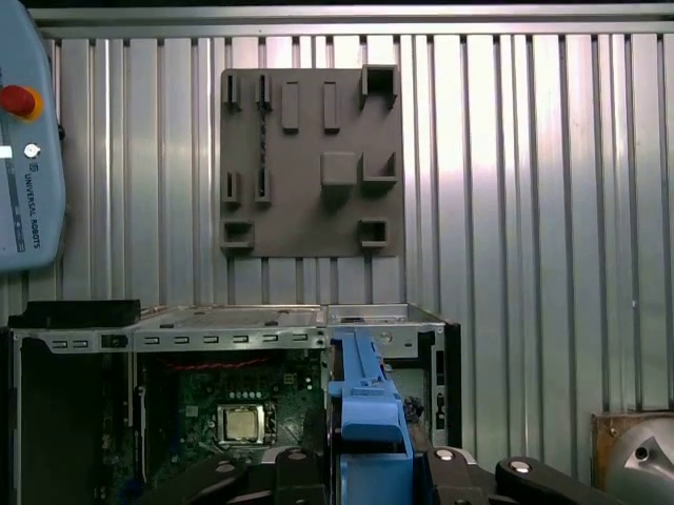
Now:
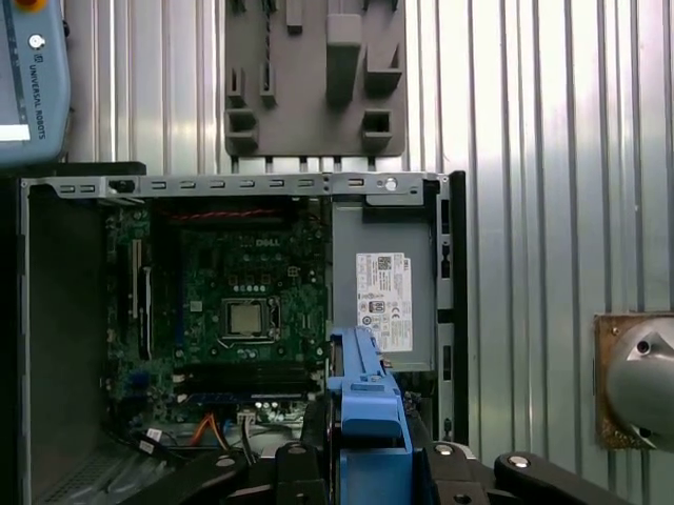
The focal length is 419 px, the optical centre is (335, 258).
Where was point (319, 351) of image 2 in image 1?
hidden
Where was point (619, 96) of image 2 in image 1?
[616, 193]
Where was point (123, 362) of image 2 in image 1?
[118, 468]
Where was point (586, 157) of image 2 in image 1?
[583, 254]
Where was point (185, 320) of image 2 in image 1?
[181, 426]
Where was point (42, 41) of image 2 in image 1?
[38, 150]
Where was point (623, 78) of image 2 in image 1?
[620, 175]
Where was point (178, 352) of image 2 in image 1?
[174, 458]
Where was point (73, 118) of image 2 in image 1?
[68, 219]
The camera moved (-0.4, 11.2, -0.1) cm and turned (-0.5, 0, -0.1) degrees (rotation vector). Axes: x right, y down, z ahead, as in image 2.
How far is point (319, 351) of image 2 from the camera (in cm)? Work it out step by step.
In image 1: hidden, so can't triangulate
Depth by eye ≈ 46.5 cm
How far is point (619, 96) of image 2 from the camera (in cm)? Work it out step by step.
In image 1: (616, 193)
Lens distortion: small
With the camera's turn undone = (616, 193) rotated by (0.5, 0, 0.1) degrees = (617, 190)
Disparity in y = 190 - 96 = 94 px
Pixels from centre = 190 - 258 = -68 px
Depth = (focal length · move down - pixels from centre · move ahead) / disparity = (419 · 11.2 - (-68) · (-0.1)) / 94 = (4692.8 - 6.8) / 94 = 4686 / 94 = 49.9 cm
